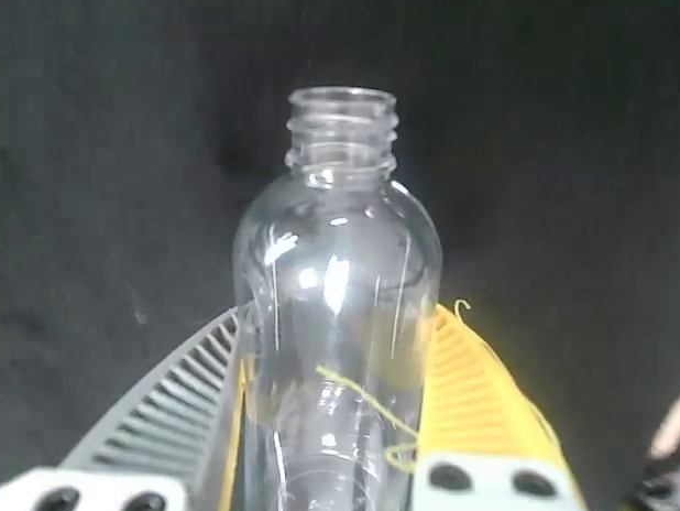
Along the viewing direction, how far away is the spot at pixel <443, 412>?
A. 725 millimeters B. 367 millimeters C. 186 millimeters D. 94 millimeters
D. 94 millimeters
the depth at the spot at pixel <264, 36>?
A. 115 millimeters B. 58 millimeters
A. 115 millimeters
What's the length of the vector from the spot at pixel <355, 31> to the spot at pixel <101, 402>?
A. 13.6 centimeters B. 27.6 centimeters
A. 13.6 centimeters
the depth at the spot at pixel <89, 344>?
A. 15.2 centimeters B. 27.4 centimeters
A. 15.2 centimeters
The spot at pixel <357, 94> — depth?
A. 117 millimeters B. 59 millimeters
A. 117 millimeters
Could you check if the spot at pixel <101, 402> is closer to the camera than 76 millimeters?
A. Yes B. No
B. No
